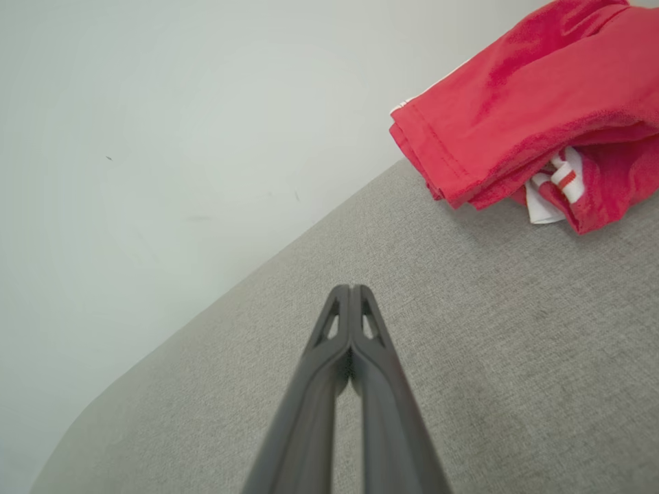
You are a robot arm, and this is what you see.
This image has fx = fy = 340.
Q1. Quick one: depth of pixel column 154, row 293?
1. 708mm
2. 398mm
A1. 1

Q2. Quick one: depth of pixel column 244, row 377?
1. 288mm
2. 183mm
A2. 1

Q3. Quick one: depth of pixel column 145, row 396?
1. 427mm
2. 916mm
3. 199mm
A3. 1

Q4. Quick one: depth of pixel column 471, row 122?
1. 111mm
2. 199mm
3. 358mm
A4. 2

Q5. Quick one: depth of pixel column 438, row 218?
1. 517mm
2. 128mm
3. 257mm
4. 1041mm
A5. 3

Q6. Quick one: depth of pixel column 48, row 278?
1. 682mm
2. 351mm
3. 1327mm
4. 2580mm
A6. 1

